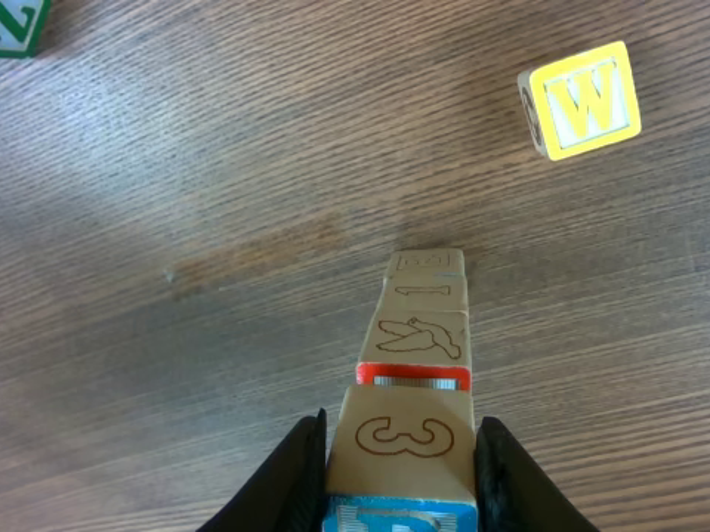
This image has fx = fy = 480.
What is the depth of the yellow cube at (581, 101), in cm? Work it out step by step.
Physical size ≈ 2.9 cm
Edges: (568, 58), (595, 147)
Size in pixels = sqrt((595 - 568)^2 + (147 - 58)^2) = 93 px
Depth = focal length * physical size / size in pixels = 480 * 2.9 / 93 = 15.0 cm
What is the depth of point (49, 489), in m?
0.28
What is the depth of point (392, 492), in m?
0.08
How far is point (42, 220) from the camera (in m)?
0.22
